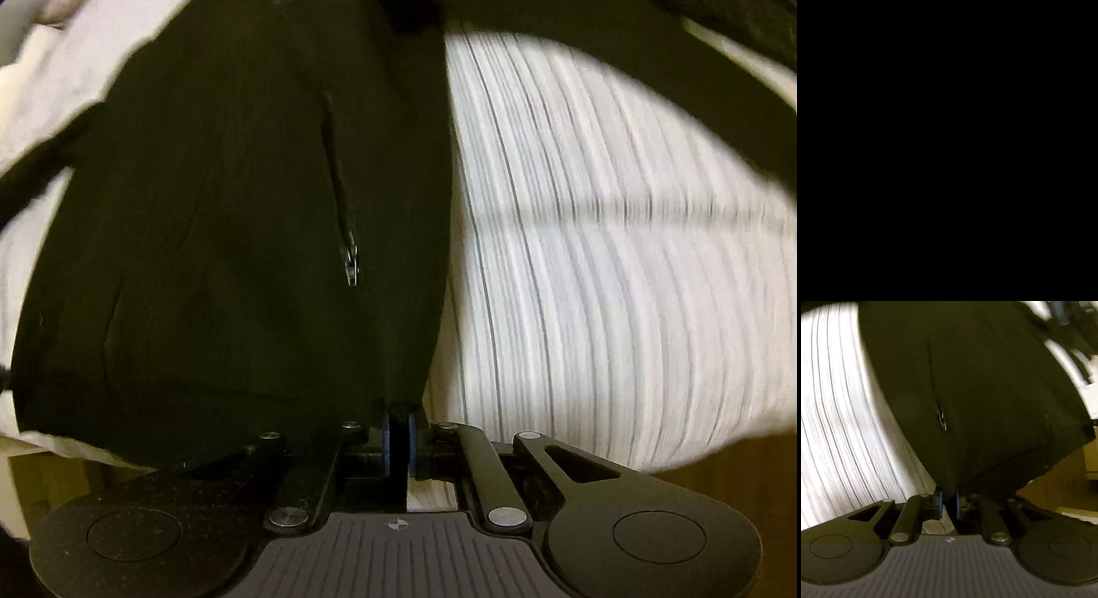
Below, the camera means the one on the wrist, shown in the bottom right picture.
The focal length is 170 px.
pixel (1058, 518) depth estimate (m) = 0.066
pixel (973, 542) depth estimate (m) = 0.060
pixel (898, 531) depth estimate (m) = 0.066
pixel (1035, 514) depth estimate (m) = 0.080
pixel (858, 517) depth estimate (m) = 0.078
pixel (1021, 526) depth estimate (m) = 0.067
